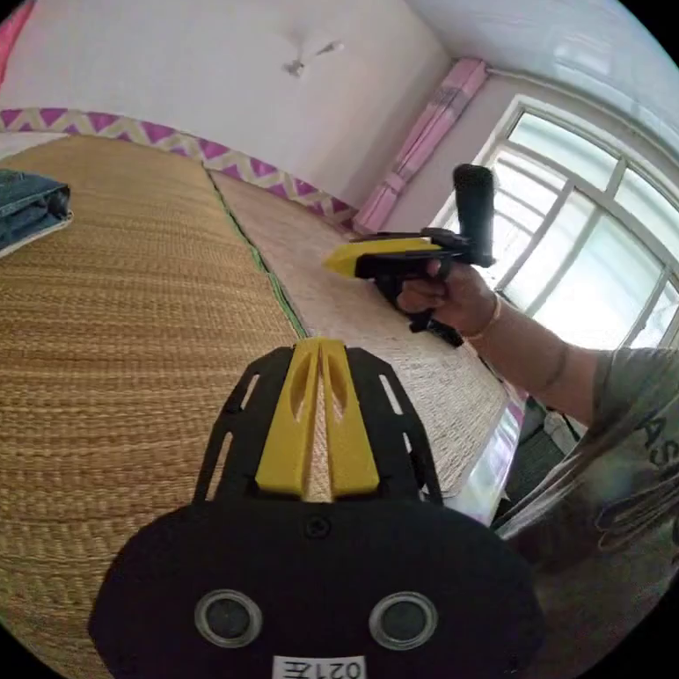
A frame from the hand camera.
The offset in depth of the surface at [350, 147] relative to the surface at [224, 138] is 0.67 metres.
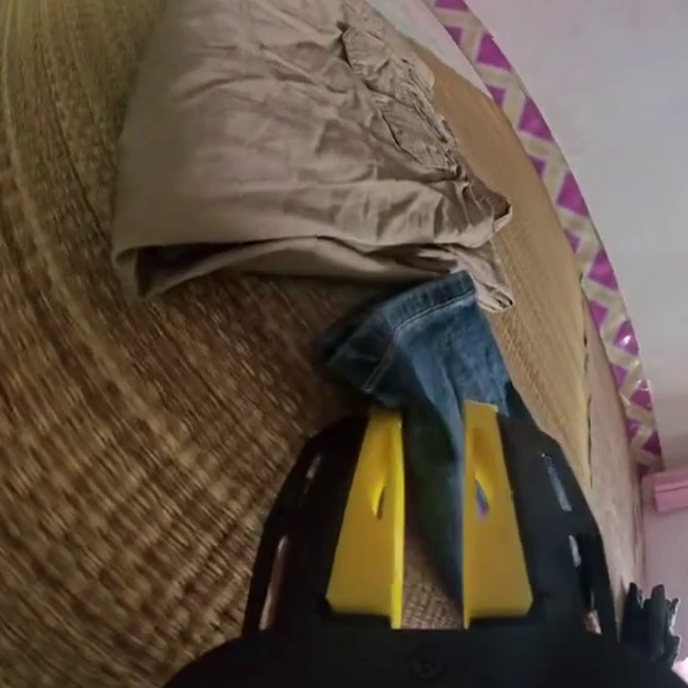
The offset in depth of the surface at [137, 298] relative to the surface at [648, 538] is -1.51 metres.
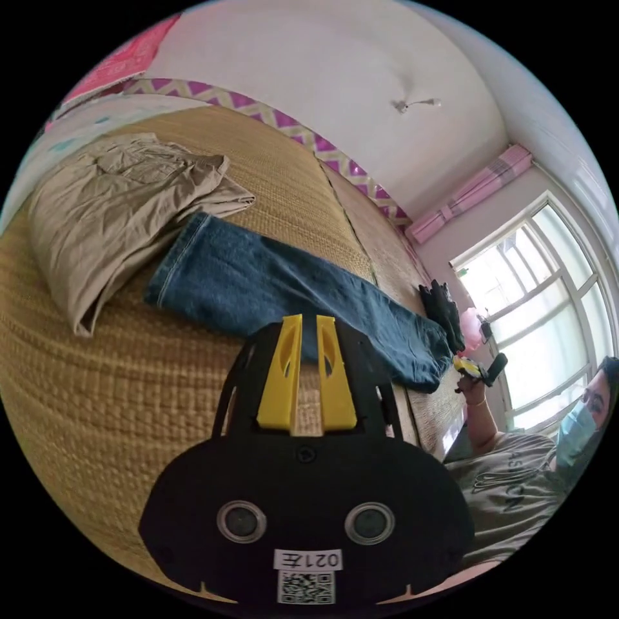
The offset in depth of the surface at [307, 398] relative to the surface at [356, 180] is -1.70 metres.
